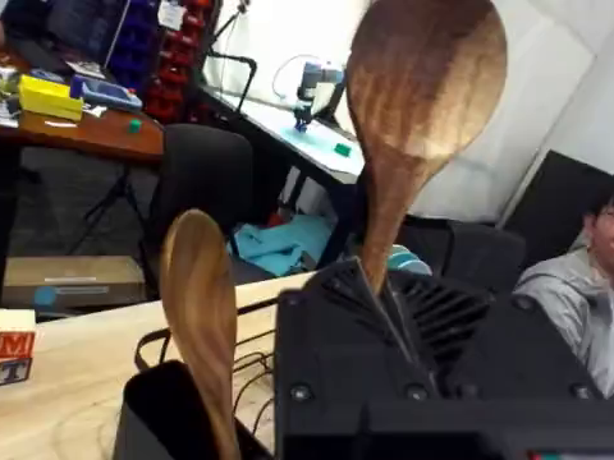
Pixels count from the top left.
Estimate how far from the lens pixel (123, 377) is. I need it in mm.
About 458 millimeters
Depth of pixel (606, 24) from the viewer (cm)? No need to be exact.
About 207 centimeters
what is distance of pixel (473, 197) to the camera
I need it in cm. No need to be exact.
About 210 centimeters
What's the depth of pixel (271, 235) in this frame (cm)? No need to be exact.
About 242 centimeters
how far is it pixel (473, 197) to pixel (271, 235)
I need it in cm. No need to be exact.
About 98 centimeters
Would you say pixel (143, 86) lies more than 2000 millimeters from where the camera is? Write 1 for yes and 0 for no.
1
